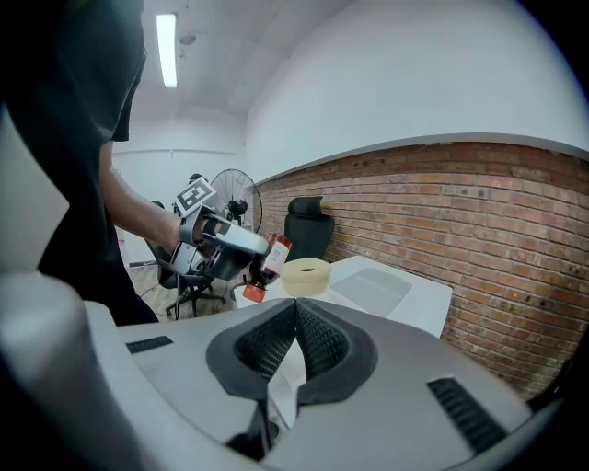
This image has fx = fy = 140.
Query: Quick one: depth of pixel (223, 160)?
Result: Maybe 249.9 centimetres.
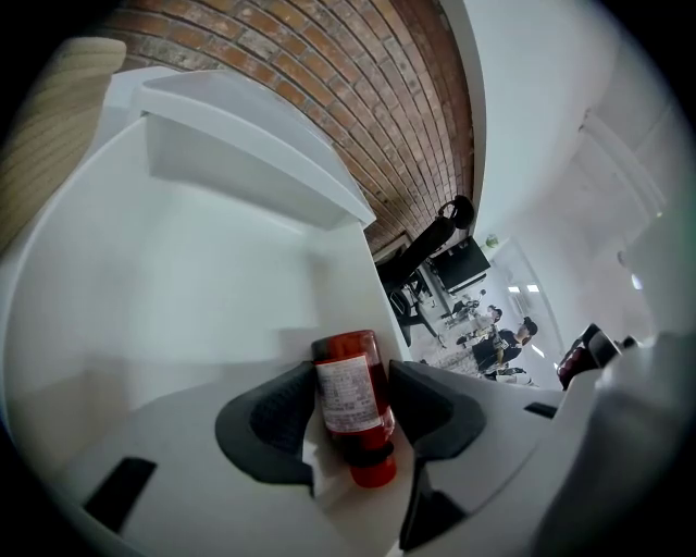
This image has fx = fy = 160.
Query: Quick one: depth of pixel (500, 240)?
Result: Maybe 211.7 centimetres.
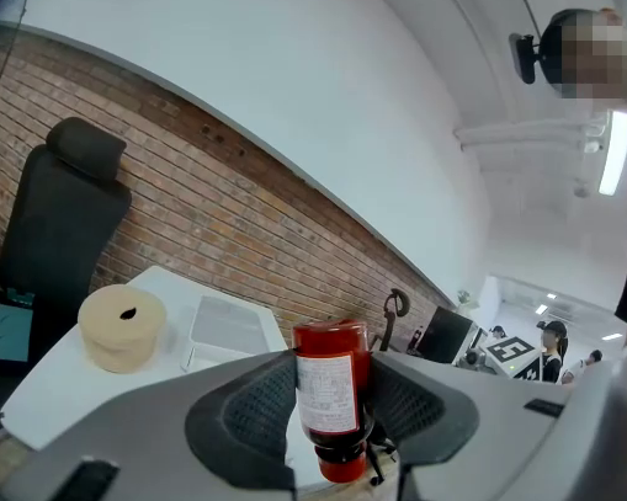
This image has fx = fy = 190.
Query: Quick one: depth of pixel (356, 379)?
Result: Maybe 9.1 centimetres.
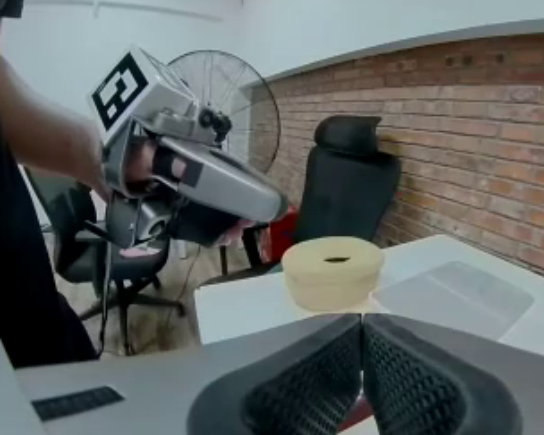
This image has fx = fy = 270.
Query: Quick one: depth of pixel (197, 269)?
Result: Maybe 221.3 centimetres.
